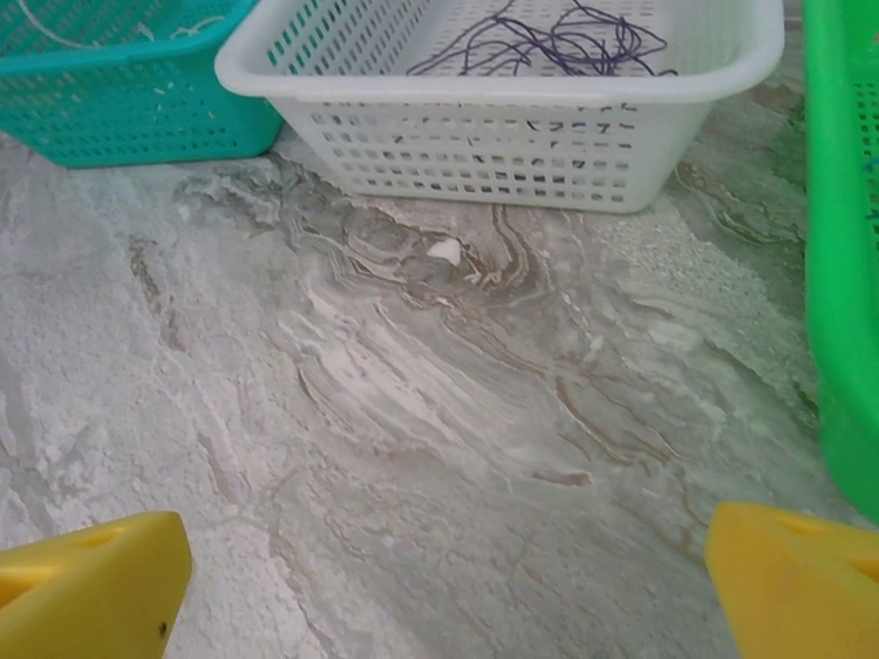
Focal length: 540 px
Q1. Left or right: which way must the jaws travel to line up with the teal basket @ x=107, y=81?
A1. Left, no doubt.

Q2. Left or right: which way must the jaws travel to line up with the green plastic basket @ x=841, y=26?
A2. Right, no doubt.

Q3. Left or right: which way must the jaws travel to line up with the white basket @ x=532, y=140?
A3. Right, no doubt.

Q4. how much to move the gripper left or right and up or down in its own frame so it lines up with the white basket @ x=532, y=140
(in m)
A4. The sideways and vertical offset from the gripper's axis to the white basket @ x=532, y=140 is 0.043 metres right and 0.045 metres up.

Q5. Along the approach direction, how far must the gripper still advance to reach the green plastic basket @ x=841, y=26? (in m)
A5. 0.182 metres along the approach axis.

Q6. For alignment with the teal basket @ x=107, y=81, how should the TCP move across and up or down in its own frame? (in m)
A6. In the tool frame, pointing the fingers straight at the teal basket @ x=107, y=81 calls for a shift of 0.207 metres left and 0.071 metres up.

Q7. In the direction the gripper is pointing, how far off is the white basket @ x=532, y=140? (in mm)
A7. Roughly 202 millimetres ahead of the tips.

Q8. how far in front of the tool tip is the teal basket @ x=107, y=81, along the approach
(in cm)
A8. 29.5 centimetres or so.

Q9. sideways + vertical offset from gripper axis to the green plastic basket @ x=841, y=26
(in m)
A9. Move the gripper 0.165 metres right and 0.092 metres up.

